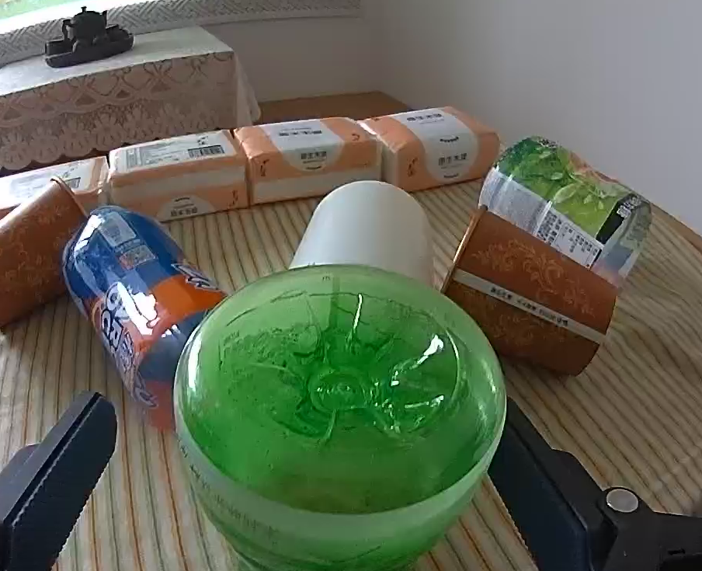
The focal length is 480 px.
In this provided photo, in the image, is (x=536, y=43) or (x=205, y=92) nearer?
(x=205, y=92)

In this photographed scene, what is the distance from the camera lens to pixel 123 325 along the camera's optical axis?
183 millimetres

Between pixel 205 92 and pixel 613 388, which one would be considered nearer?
pixel 613 388

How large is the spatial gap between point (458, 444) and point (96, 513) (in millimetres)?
166

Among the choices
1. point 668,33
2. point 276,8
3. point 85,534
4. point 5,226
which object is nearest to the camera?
point 85,534

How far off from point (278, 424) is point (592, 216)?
0.239 metres

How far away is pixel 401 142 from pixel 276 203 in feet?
0.382

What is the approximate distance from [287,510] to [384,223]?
0.565 feet

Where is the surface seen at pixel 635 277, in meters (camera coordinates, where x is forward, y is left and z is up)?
(0.317, -0.217, 0.003)

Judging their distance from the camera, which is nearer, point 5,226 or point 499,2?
point 5,226

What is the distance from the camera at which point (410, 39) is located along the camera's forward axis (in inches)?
60.61

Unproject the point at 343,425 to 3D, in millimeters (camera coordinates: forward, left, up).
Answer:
(79, 1, -24)

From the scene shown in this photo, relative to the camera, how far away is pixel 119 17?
1.289m

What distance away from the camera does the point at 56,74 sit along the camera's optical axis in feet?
2.795

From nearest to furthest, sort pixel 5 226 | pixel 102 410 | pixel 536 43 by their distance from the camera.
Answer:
pixel 102 410 < pixel 5 226 < pixel 536 43

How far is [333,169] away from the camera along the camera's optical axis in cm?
38.1

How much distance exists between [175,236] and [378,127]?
0.205 meters

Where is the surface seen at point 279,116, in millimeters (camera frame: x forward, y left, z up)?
(1539, 234, 574)

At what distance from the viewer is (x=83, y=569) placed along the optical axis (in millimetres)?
142

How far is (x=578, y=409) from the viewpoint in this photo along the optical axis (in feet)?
0.740

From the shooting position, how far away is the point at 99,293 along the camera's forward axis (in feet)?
0.659

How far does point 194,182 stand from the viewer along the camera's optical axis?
0.348m

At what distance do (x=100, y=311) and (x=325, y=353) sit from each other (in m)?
0.152
